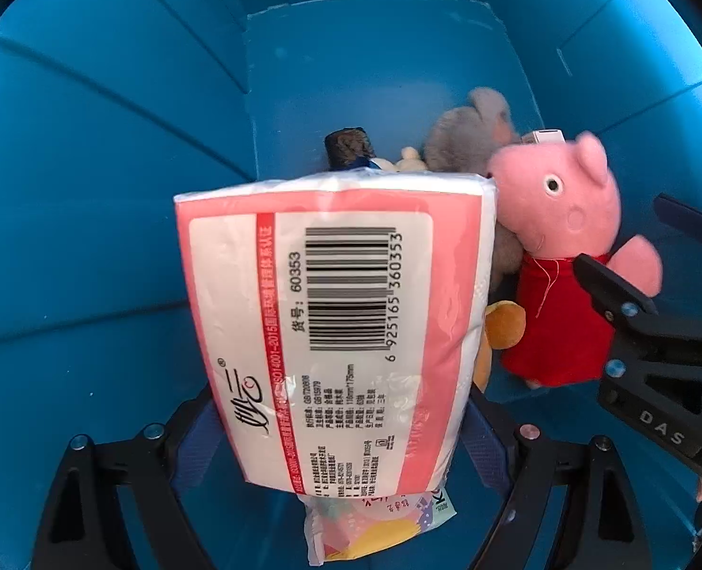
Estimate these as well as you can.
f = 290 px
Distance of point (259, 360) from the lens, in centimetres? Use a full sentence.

Relative to the camera, point (259, 360) sits at a depth of 8.0 cm.

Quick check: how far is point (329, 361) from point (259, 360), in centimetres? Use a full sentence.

As the crow flies, point (329, 361) to point (259, 360) is 2.1 cm.

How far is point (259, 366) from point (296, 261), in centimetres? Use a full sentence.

The vector from point (259, 366) to point (296, 261) has a length of 3.4 cm.

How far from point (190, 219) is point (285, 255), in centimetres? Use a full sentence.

The vector from point (285, 255) to point (190, 219) has a length of 2.8 cm.

